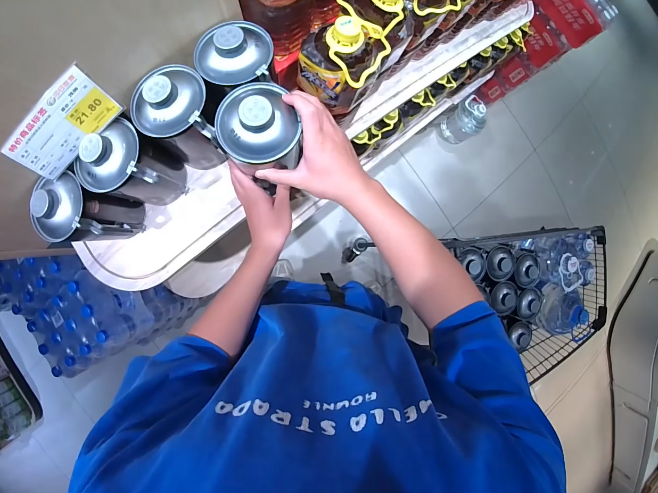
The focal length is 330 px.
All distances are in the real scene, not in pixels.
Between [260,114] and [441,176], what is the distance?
1.41m

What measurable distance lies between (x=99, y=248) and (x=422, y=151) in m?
1.46

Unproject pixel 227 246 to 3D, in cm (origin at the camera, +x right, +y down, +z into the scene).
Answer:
(-30.4, 0.0, 95.5)

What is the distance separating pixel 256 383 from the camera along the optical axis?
0.971 ft

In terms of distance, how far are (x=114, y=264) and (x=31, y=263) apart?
0.943 feet

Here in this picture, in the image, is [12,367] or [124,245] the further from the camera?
[12,367]

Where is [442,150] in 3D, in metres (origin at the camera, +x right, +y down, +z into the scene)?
(0.596, -0.484, 1.566)

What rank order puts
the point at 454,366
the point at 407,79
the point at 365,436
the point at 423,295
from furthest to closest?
the point at 407,79, the point at 423,295, the point at 454,366, the point at 365,436

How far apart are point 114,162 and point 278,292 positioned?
0.38 metres

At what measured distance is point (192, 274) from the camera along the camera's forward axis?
97.0 centimetres

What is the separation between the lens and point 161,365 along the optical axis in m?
0.35

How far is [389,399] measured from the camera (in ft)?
0.94

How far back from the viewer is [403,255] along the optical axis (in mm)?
392

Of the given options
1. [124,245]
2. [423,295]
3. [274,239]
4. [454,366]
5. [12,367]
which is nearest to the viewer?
[454,366]

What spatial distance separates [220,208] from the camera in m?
0.58

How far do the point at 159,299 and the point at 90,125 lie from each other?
711mm

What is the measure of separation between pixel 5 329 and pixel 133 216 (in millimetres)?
1833

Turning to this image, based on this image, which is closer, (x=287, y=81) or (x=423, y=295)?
(x=423, y=295)

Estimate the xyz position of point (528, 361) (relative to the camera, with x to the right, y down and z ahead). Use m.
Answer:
(0.664, 0.358, 0.873)

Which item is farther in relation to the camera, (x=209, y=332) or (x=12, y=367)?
(x=12, y=367)

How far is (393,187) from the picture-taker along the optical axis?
1.59m

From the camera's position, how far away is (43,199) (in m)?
0.30

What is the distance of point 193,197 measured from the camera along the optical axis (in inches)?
22.67
